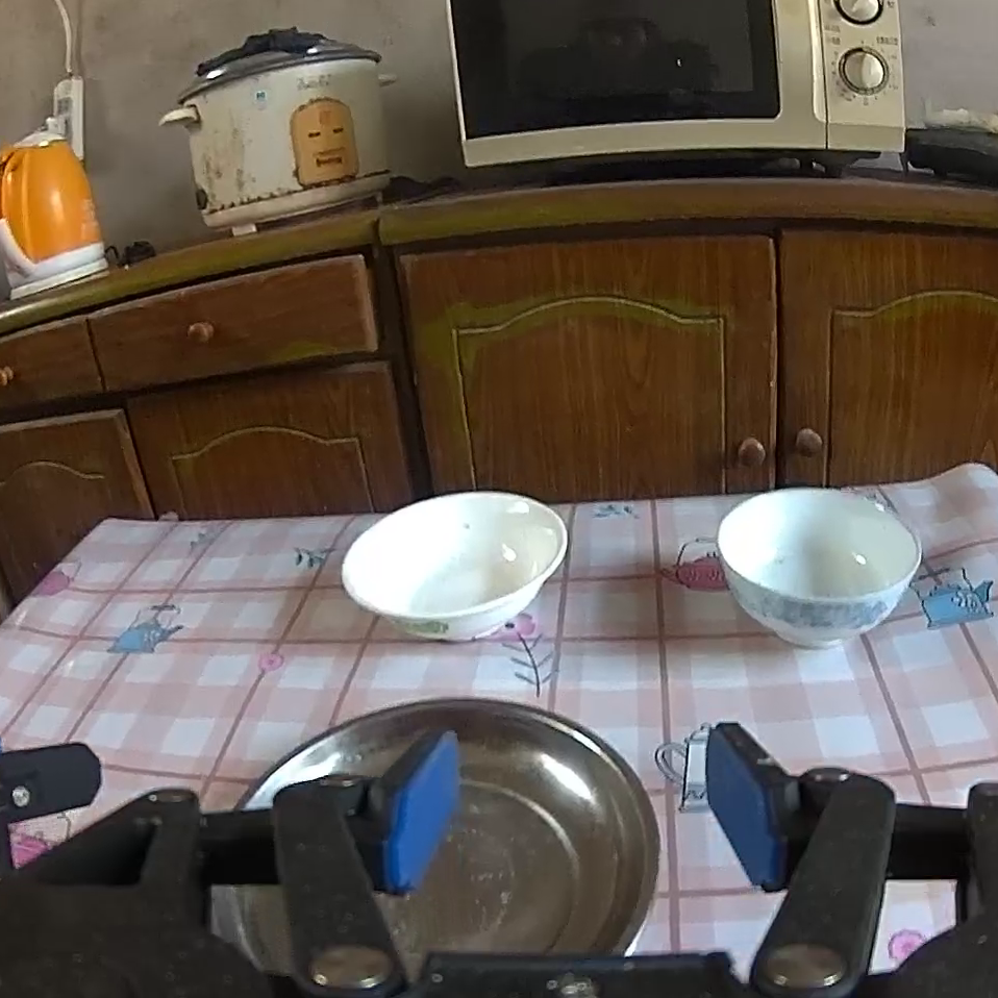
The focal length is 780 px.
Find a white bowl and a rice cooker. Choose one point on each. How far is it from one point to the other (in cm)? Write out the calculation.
White bowl: at (449, 565), depth ≈ 57.1 cm
Rice cooker: at (281, 119), depth ≈ 79.0 cm
Gap in the image plane ≈ 60.3 cm
Depth gap = 79.0 − 57.1 = 21.9 cm
Straight-line distance = √(gap in the image plane² + depth gap²) = √(60.3² + 21.9²) = 64.2 cm
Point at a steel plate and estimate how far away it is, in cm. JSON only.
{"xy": [548, 856], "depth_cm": 35.2}
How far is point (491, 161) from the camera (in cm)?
73.6
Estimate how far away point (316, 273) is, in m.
0.719
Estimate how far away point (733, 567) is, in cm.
45.5
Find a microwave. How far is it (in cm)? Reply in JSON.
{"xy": [634, 39], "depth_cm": 65.5}
